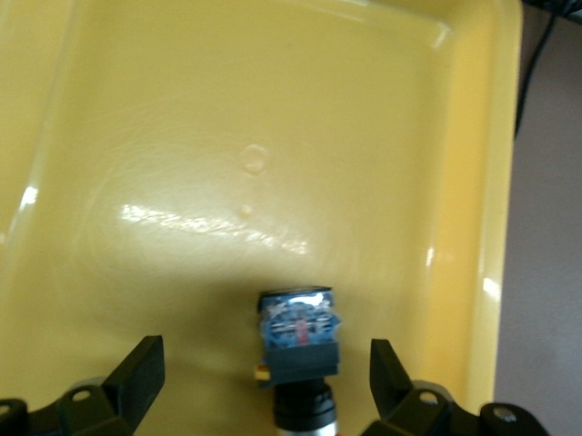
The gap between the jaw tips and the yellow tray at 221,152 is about 10.3 centimeters.
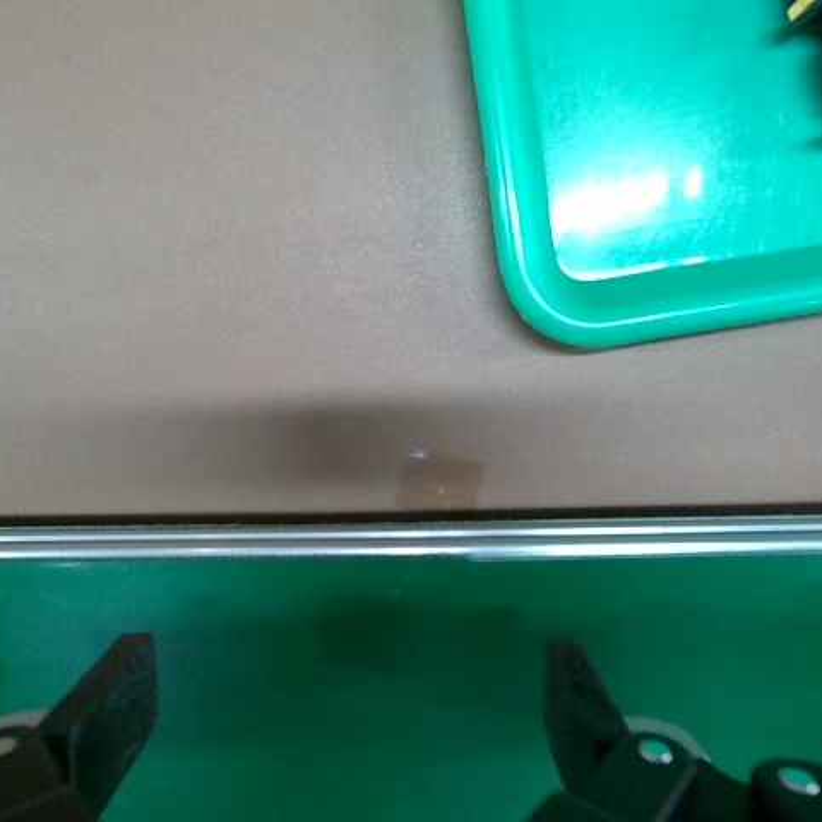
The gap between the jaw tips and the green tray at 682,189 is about 18.4 centimeters.
